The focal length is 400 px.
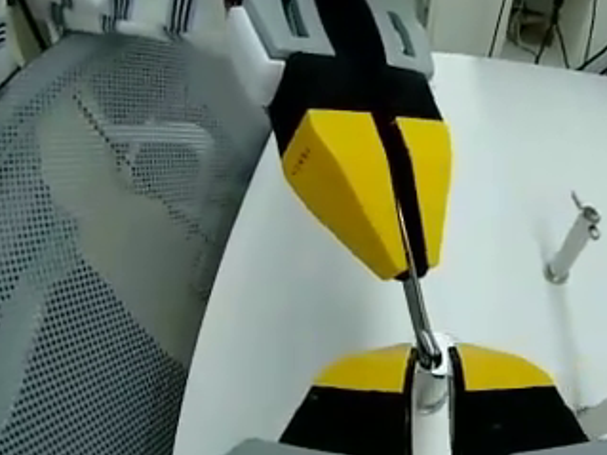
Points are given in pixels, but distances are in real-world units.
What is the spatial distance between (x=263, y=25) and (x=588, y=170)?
1.078ft

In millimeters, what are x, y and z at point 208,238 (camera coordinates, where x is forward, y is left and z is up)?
(314, 76, -10)

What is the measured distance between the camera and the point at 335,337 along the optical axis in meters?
0.234

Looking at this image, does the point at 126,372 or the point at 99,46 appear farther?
the point at 99,46

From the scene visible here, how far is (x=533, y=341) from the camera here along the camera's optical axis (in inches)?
8.31

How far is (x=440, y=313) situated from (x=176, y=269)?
185 millimetres

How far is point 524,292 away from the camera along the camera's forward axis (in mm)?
234

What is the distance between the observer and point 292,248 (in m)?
0.280

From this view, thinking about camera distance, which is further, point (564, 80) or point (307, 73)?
point (564, 80)

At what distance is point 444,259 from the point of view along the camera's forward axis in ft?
0.853

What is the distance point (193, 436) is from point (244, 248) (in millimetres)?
134

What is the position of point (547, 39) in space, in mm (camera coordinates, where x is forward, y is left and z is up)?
(1854, -1386, 1097)

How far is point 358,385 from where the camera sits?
0.092 metres

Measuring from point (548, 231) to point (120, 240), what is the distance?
30.6cm

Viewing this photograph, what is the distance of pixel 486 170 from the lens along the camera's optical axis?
0.311m

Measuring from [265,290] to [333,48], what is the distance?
0.175m

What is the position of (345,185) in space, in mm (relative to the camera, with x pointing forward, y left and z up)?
(102, -11, 11)

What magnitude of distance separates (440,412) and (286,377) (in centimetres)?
8.6

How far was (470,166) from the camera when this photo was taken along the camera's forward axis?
315mm

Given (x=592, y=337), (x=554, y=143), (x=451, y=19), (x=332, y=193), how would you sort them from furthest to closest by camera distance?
(x=451, y=19), (x=554, y=143), (x=592, y=337), (x=332, y=193)

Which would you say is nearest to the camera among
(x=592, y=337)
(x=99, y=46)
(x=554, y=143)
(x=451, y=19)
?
(x=592, y=337)

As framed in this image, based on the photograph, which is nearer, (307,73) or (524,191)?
(307,73)

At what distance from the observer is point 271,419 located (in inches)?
8.09
